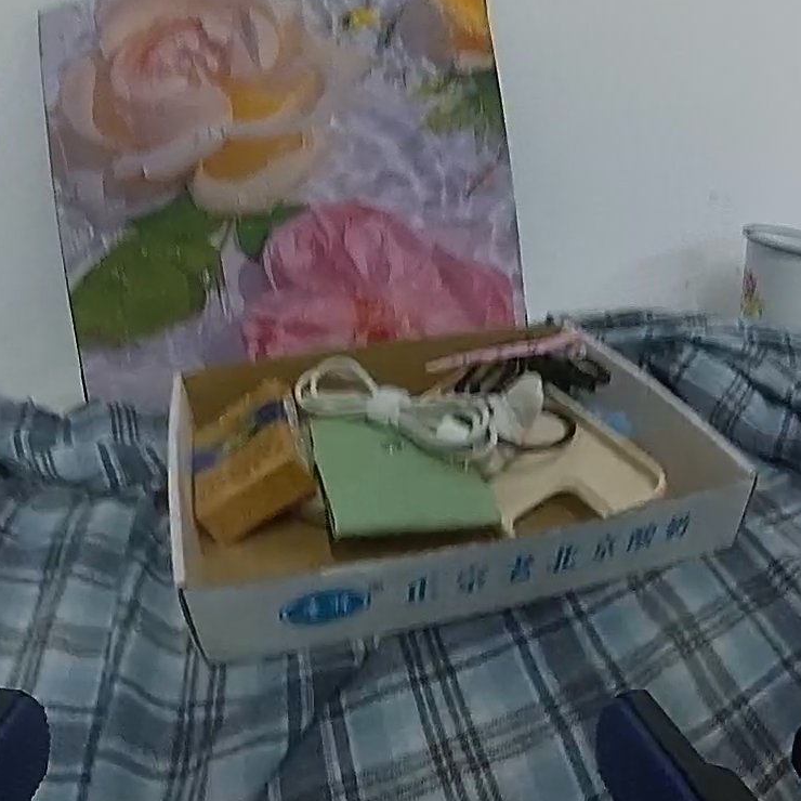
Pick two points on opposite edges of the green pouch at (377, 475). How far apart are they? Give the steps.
Actual size: about 6.6 cm
Endpoints: (318, 479), (468, 469)
Apparent size = sqrt((468 - 318)^2 + (479 - 469)^2) = 150 px
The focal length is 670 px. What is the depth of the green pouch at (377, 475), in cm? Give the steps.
Depth = focal length * actual size / apparent size = 670 * 6.6 / 150 = 29.5 cm
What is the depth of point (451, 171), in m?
0.38
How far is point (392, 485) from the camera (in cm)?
27.7
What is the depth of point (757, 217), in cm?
48.4
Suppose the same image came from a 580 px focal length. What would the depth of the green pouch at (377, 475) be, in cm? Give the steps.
Depth = focal length * actual size / apparent size = 580 * 6.6 / 150 = 25.5 cm
